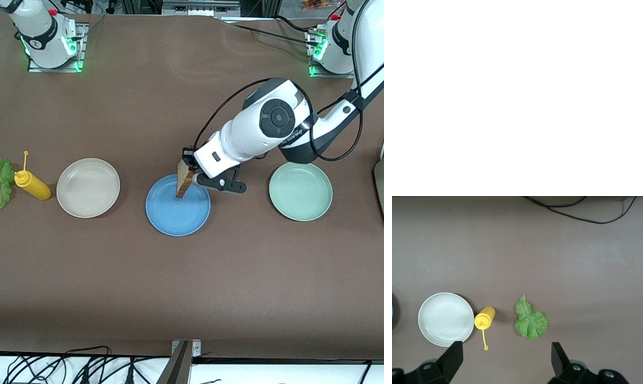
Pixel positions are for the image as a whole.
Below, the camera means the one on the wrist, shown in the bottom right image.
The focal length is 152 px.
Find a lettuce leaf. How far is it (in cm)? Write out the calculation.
Location: (530, 321)
Edges: (515, 307), (542, 334)
Apparent size = sqrt((542 - 515)**2 + (334 - 307)**2) = 38 px
Physical size ~ 14.3 cm
Depth = focal length * physical size / apparent size = 152 * 14.3 / 38 = 57.2 cm
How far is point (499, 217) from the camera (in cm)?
54.5
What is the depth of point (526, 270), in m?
0.564
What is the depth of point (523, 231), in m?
0.552
